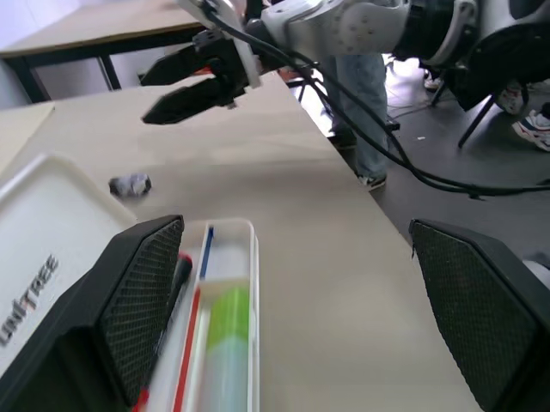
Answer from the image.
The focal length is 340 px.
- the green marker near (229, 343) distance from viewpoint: 18 centimetres
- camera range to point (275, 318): 21 centimetres
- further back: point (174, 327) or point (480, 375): Point (174, 327)
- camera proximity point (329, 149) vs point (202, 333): Point (202, 333)
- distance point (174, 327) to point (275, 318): 6 centimetres
